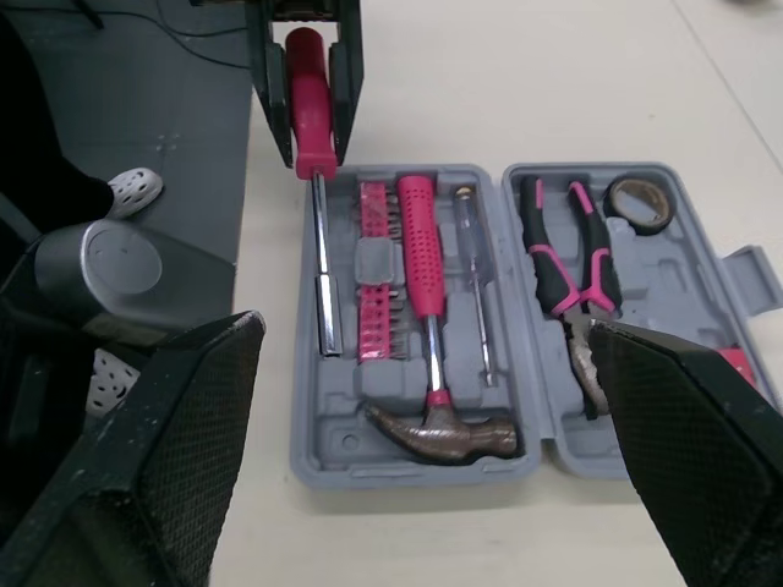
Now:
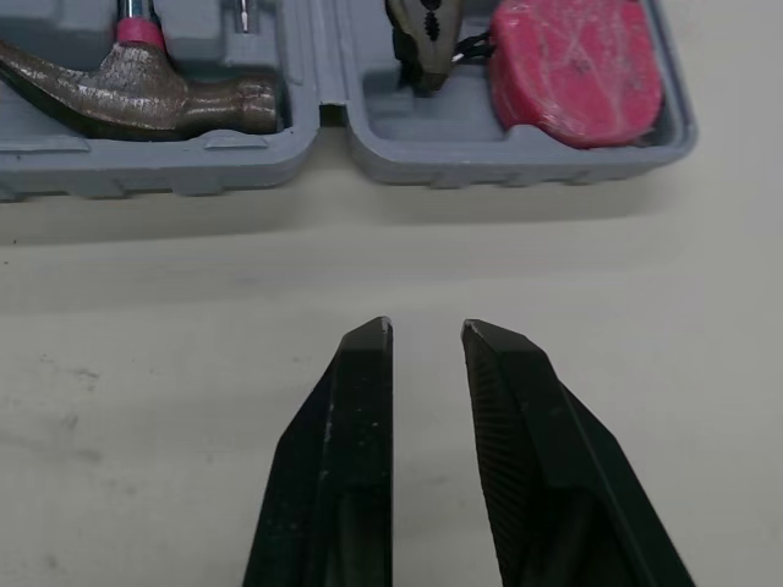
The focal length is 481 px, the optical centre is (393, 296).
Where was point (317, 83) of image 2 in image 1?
[537, 425]
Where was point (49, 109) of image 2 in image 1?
[400, 444]
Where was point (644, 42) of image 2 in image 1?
[744, 376]
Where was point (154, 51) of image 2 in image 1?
[449, 409]
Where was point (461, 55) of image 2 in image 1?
hidden
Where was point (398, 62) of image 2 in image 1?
[582, 404]
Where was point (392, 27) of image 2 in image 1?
[575, 382]
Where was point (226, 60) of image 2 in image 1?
[481, 406]
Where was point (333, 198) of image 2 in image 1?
[545, 489]
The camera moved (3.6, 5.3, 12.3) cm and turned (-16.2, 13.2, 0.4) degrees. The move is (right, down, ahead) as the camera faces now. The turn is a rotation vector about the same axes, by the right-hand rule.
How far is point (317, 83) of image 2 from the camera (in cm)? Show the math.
Match in image 1: (537, 425)
Lens distortion: small
With the camera's turn undone = (537, 425) rotated by (16.2, -13.2, -0.4) degrees = (419, 283)
Parallax in y = 283 − 83 = 200 px
Pixels from centre = 283 − 296 = -13 px
Depth = (focal length × move down − pixels from centre × move ahead) / parallax = (481 × 5.3 − (-13) × 12.3) / 200 = (2549.3 − (-159.9)) / 200 = 2709.2 / 200 = 13.5 cm
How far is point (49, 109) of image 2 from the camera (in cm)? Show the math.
Match in image 1: (400, 444)
Lens distortion: small
With the camera's turn undone = (400, 444) rotated by (16.2, -13.2, -0.4) degrees = (290, 305)
Parallax in x = 290 − 49 = 241 px
Pixels from centre = 290 − 393 = -103 px
Depth = (focal length × move right − pixels from centre × move ahead) / parallax = (481 × 3.6 − (-103) × 12.3) / 241 = (1731.6 − (-1266.9)) / 241 = 2998.5 / 241 = 12.4 cm
